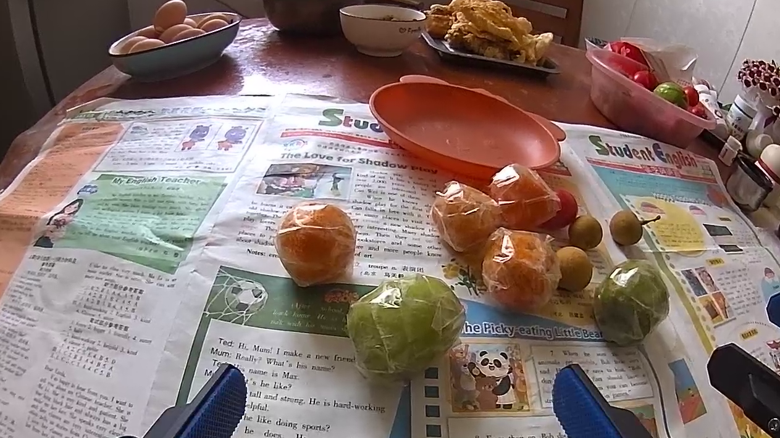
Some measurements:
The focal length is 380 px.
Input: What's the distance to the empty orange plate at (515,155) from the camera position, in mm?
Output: Estimated at 300 millimeters.
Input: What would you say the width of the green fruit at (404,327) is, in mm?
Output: Just about 48 millimeters.
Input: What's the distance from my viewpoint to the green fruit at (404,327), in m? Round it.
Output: Roughly 0.14 meters.
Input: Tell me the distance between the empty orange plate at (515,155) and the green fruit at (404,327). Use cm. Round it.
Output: My estimate is 22 centimeters.
